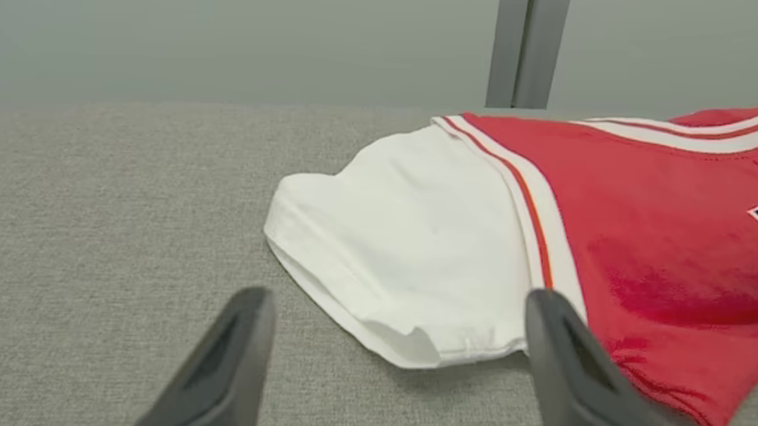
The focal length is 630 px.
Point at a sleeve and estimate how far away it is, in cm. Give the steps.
Pixel: (395, 235)
Endpoints: (312, 297), (517, 218)
Size in the image = √((517 − 312)² + (297 − 218)²) = 220 px
True size ≈ 8.7 cm
Distance from the camera = focal length × true size ÷ size in the image = 630 × 8.7 ÷ 220 = 24.9 cm
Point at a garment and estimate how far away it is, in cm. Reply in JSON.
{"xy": [685, 220], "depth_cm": 23.2}
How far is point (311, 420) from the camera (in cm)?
20.4
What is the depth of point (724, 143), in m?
0.312
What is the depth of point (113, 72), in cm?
67.1
